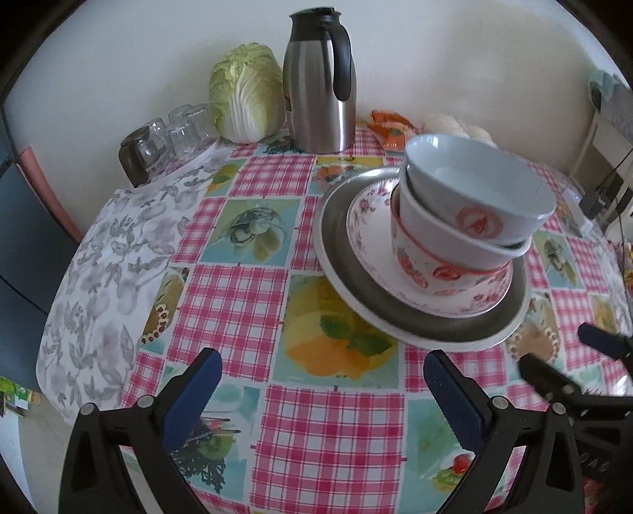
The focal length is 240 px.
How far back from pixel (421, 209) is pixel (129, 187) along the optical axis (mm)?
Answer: Roughly 262 millimeters farther from the camera.
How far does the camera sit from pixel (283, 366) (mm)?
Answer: Depth: 211 millimeters.
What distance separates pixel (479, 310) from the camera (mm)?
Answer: Its depth is about 167 millimeters.
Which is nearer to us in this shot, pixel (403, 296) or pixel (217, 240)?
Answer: Pixel (403, 296).
